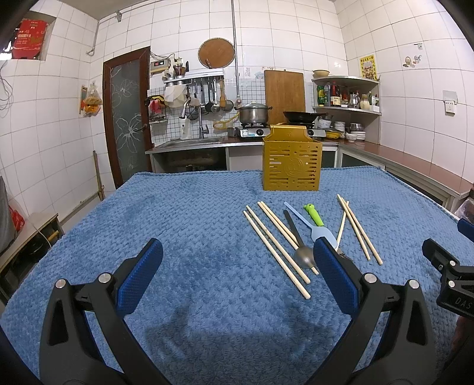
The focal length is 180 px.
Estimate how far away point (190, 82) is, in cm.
151.7
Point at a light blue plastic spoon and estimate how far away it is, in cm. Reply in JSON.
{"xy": [317, 229], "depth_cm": 28.1}
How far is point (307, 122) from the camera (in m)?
1.422
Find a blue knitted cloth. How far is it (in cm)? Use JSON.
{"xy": [193, 225], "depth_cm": 33.3}
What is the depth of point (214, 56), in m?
1.479
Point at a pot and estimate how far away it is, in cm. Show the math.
Position in the image: (253, 114)
Edges: (239, 113), (268, 112)
Apparent size = sqrt((268 - 239)^2 + (113 - 112)^2) = 29 px
Real size: about 23.4 cm
Distance from the camera = focal length * real size / apparent size = 180 * 23.4 / 29 = 145.2 cm
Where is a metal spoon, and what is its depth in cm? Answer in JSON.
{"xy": [299, 249], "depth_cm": 24.5}
